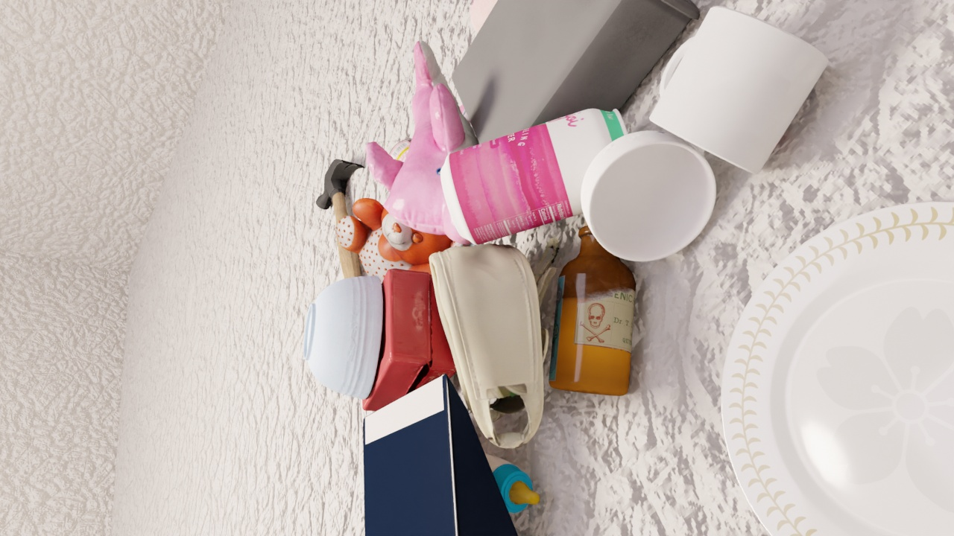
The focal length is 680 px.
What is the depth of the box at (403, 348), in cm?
81.1
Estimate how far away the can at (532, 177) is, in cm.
62.3
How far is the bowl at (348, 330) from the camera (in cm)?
80.9
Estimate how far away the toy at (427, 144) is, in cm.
76.8
